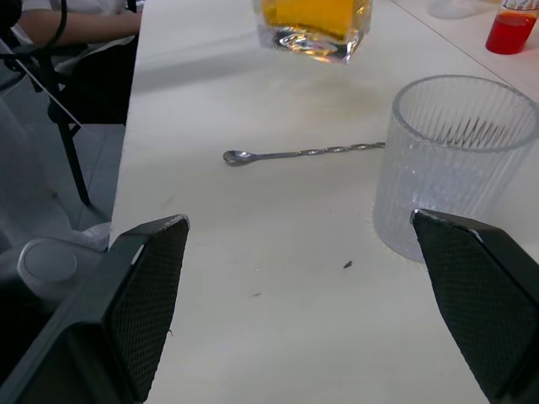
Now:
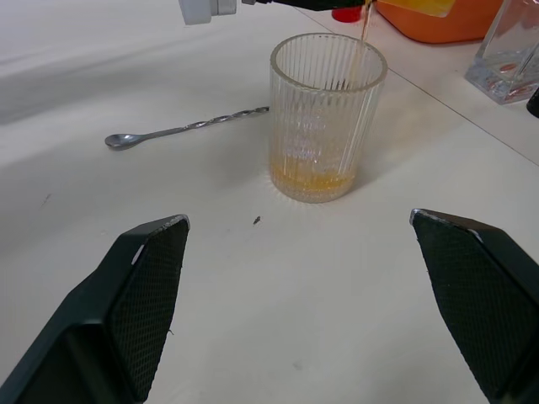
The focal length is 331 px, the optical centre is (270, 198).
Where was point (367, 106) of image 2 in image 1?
[503, 169]
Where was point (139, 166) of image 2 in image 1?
[247, 184]
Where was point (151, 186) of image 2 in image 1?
[253, 206]
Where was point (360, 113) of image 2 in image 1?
[491, 175]
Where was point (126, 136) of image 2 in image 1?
[242, 154]
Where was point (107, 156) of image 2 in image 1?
[222, 171]
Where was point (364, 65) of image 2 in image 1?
[510, 116]
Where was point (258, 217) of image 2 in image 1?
[350, 262]
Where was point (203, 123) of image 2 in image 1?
[316, 151]
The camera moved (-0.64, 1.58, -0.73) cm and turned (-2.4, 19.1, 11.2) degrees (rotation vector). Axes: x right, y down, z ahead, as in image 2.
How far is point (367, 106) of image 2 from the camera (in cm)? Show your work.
Match in image 1: (503, 169)
Lens distortion: small
Without the rotation = (503, 169) rotated by (2.4, -19.1, -11.2) degrees = (357, 132)
Parallax in y = 132 - 106 = 26 px
Pixels from centre = 132 - 198 = -66 px
Depth = (focal length · move down - pixels from centre · move ahead) / parallax = (331 · 1.58 - (-66) · (-0.73)) / 26 = (522.98 - 48.18) / 26 = 474.8 / 26 = 18.3 cm
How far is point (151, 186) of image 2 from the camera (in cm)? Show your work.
Match in image 1: (253, 206)
Lens distortion: small
Without the rotation = (253, 206) rotated by (2.4, -19.1, -11.2) degrees = (137, 207)
Parallax in y = 207 - 186 = 21 px
Pixels from centre = 207 - 198 = 9 px
Depth = (focal length · move down - pixels from centre · move ahead) / parallax = (331 · 1.58 - 9 · (-0.73)) / 21 = (522.98 - (-6.57)) / 21 = 529.55 / 21 = 25.2 cm
